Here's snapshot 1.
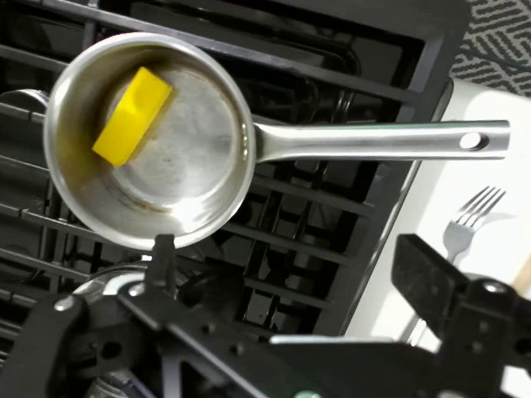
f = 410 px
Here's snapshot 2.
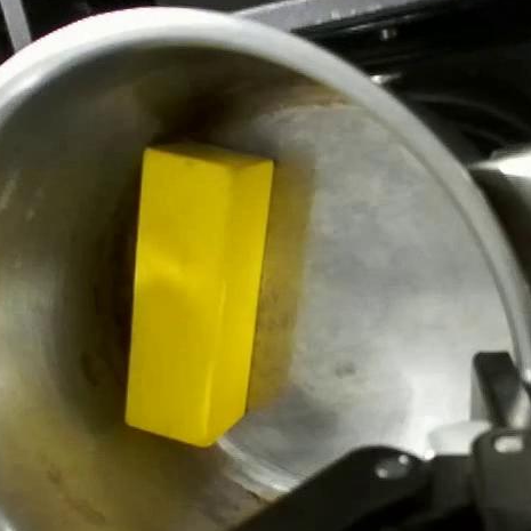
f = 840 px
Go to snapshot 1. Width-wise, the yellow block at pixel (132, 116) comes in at 3.2 cm.
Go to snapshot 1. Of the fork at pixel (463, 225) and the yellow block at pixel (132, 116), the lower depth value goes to the yellow block.
